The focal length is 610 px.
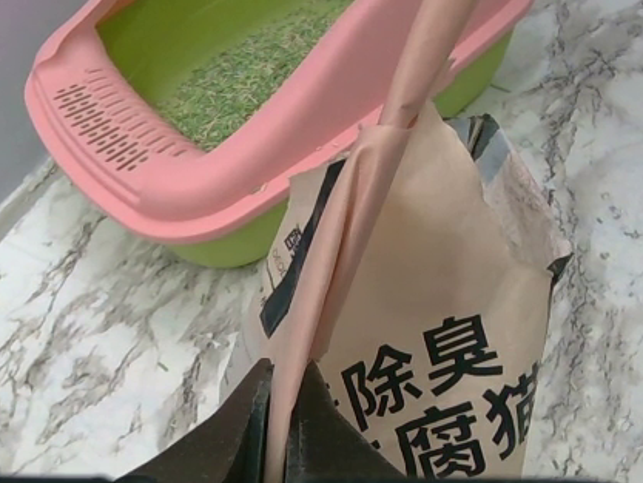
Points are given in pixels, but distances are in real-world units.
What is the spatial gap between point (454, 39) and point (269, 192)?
26.2 cm

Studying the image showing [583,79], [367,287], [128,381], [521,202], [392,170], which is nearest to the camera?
[392,170]

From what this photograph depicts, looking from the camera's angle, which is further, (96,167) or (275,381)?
(96,167)

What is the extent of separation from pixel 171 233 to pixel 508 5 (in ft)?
0.910

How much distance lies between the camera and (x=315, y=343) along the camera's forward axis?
0.374ft

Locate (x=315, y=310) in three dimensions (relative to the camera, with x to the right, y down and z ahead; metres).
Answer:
(-0.001, 0.013, 0.110)

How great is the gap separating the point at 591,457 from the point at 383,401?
0.684ft

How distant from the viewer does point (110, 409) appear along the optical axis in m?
0.397

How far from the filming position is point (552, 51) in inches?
20.38

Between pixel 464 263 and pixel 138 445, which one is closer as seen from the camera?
pixel 464 263

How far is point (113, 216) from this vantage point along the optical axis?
1.261 ft

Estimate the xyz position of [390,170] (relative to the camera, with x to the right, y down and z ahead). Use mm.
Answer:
(13, -13, 112)

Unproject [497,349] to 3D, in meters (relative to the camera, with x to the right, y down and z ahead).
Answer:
(0.053, 0.033, 0.181)

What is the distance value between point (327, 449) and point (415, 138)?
0.101 meters

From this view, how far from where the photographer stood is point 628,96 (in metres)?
0.474

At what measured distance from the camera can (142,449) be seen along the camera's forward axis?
1.231 feet

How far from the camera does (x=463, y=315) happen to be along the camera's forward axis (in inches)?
7.00

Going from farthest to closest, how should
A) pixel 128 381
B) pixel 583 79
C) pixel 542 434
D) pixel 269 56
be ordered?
pixel 269 56 → pixel 583 79 → pixel 128 381 → pixel 542 434

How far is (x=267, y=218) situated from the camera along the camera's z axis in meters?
0.391

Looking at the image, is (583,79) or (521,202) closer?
(521,202)

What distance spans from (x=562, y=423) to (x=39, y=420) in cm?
33.9

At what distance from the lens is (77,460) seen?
0.379 meters

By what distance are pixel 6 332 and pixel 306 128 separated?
280 mm
